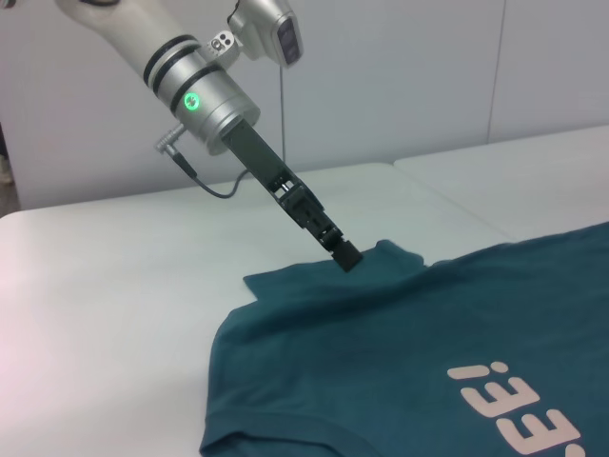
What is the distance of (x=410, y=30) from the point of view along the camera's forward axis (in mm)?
915

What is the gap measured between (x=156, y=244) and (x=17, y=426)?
0.994 feet

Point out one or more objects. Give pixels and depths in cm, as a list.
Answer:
- sleeve cloth (304, 281): 61.5 cm
- pale wall (400, 76): 94.3 cm

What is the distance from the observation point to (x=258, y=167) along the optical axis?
43.4 centimetres

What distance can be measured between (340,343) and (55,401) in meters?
0.24

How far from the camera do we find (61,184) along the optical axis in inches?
33.10

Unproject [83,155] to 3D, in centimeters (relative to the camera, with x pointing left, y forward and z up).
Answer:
(32.5, 83.4, 10.9)

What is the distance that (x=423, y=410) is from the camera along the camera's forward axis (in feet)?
1.44

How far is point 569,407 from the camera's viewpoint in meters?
0.44

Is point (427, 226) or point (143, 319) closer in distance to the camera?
point (143, 319)

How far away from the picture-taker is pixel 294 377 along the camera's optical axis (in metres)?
0.48

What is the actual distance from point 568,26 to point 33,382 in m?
0.98

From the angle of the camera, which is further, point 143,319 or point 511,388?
point 143,319

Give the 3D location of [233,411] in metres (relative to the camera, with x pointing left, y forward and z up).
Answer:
(0.058, 0.440, -0.137)

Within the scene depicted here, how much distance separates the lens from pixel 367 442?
412 millimetres

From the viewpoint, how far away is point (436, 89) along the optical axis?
975mm

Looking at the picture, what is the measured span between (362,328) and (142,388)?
0.654ft

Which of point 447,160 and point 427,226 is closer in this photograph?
point 427,226
